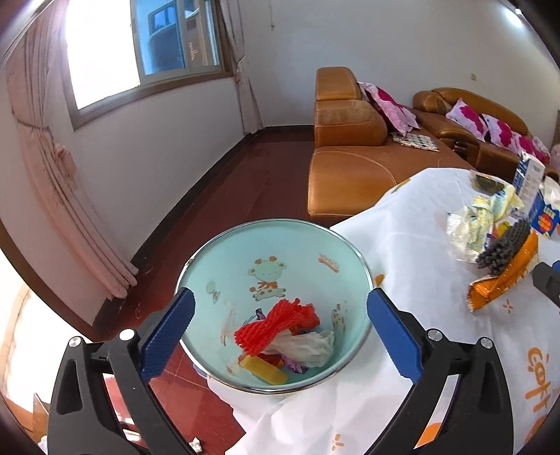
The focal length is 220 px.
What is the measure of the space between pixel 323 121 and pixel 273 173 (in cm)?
82.0

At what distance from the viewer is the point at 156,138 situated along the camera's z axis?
107.0 cm

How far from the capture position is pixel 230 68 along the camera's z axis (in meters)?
1.755

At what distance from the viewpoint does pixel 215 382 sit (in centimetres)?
31.5

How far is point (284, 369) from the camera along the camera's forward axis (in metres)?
0.306

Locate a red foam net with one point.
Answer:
(280, 323)

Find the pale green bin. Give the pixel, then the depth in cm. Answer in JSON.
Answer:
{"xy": [224, 252], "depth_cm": 29.1}

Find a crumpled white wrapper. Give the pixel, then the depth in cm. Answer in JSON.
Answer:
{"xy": [308, 348], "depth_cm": 25.3}

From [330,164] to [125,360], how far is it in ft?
3.097

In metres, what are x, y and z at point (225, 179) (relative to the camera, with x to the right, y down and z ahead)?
(-0.475, -0.439, 1.810)

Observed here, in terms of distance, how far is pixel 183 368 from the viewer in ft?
2.114

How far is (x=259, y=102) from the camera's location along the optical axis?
223.6 cm

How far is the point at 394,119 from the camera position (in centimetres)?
114.1

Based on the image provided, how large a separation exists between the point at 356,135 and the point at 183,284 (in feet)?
3.656

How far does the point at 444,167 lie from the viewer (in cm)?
81.0

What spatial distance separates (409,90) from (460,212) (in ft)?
8.559

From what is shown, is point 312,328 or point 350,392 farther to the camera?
point 312,328

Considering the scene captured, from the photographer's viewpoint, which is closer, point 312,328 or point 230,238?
point 230,238

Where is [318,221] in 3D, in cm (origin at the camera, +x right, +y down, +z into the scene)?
(15.0, -3.3, 83.9)

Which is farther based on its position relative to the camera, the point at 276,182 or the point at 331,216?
the point at 276,182
